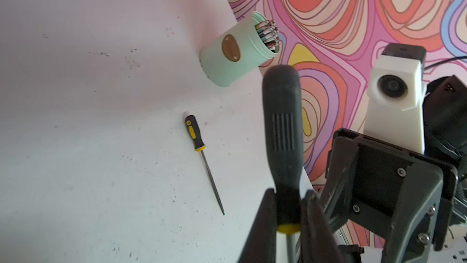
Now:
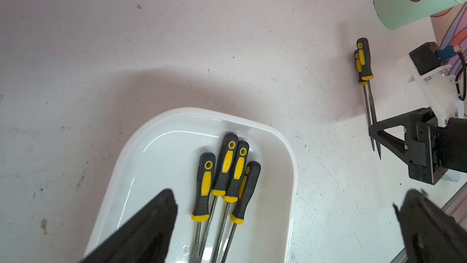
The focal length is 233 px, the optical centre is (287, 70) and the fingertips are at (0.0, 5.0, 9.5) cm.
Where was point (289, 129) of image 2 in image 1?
[101, 245]
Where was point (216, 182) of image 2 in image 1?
out of view
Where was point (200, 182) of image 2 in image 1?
out of view
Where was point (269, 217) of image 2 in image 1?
out of view
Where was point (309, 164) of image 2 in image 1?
out of view
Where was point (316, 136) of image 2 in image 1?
[146, 234]
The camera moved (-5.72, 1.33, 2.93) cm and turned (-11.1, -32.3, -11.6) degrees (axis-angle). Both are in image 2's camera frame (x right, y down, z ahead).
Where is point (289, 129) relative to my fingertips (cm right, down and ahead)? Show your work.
Match in image 1: (101, 245)
Lens distortion: small
Without the rotation = (101, 245) rotated by (11.1, 32.3, 11.6) degrees = (251, 137)
Disparity in x = 251 − 289 = -38 px
Pixels from centre = 251 − 287 = -36 px
Depth = (focal length × move right − pixels from centre × move ahead) ÷ disparity = (233 × (-5.72) − (-36) × 2.93) ÷ (-38) = (-1332.76 − (-105.48)) ÷ (-38) = -1227.28 ÷ (-38) = 32.3 cm
Right of the camera ≈ 0.3 cm
Down from the camera ≈ 7.5 cm
Offset = (right, down, depth) − fingertips = (0.3, 7.5, 32.3) − (0.0, 5.0, 9.5) = (0.3, 2.5, 22.8) cm
Is that point where the fingertips would close? no
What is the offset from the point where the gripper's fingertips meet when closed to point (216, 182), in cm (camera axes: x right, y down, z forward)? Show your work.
Match in image 1: out of view, so can't triangulate
Depth ≈ 25.2 cm
Right of the camera ≈ -7.7 cm
Down from the camera ≈ 11.2 cm
Offset = (right, down, depth) − fingertips = (-7.7, 11.2, 25.2) − (0.0, 5.0, 9.5) = (-7.7, 6.2, 15.7) cm
Is that point where the fingertips would close? no
